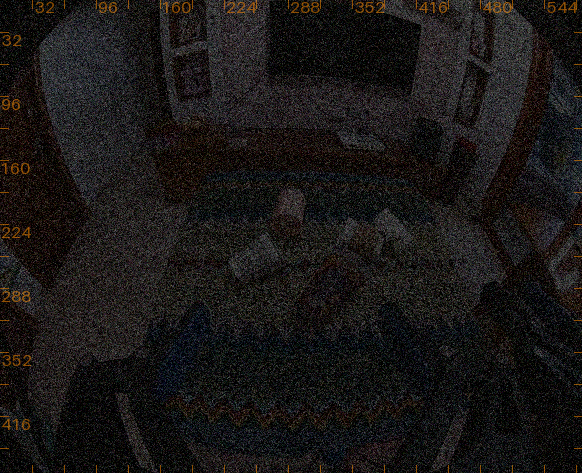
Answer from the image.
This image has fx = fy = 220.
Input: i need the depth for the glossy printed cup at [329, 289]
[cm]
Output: About 32.3 centimeters.
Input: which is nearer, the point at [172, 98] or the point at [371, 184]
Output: The point at [371, 184].
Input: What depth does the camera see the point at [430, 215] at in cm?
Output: About 53.6 centimeters.
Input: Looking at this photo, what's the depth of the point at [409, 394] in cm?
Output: About 26.4 centimeters.
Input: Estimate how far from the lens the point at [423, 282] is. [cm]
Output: About 40.1 centimeters.
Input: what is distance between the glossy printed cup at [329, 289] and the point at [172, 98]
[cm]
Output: About 175.3 centimeters.
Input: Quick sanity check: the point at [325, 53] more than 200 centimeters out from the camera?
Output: Nope.
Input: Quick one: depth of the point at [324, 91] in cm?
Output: About 136.7 centimeters.
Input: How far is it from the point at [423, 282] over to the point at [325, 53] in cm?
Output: About 154.5 centimeters.
